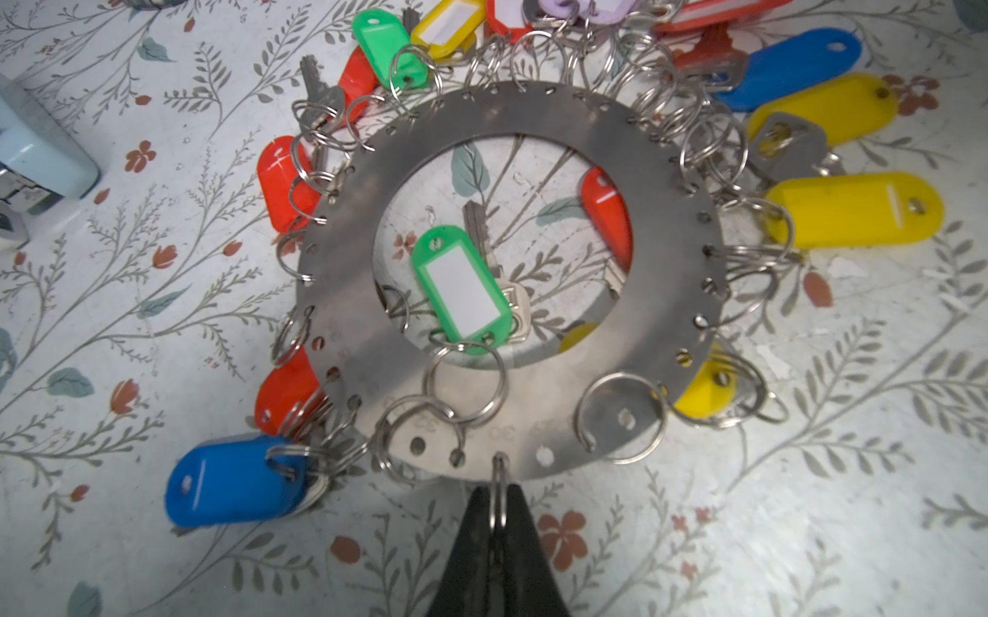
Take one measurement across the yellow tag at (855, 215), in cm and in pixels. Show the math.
Real size ~ 2.1 cm
Edge pixels: (853, 176), (857, 246)
Apparent size = sqrt((857 - 853)**2 + (246 - 176)**2) = 70 px
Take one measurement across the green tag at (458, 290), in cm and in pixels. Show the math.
Real size ~ 2.2 cm
Edge pixels: (432, 304), (491, 274)
Apparent size = sqrt((491 - 432)**2 + (304 - 274)**2) = 66 px
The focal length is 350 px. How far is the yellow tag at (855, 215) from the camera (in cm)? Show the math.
Distance from the camera = focal length * real size / apparent size = 350 * 2.1 / 70 = 10.5 cm
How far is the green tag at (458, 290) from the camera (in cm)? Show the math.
Distance from the camera = focal length * real size / apparent size = 350 * 2.2 / 66 = 11.7 cm
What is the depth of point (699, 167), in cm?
12.3
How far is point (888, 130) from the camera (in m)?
0.117
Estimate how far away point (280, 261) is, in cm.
13.5
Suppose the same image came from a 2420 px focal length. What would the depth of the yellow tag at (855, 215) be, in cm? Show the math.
Distance from the camera = focal length * real size / apparent size = 2420 * 2.1 / 70 = 72.6 cm
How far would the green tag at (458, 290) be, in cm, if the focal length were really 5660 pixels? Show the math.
Distance from the camera = focal length * real size / apparent size = 5660 * 2.2 / 66 = 188.7 cm
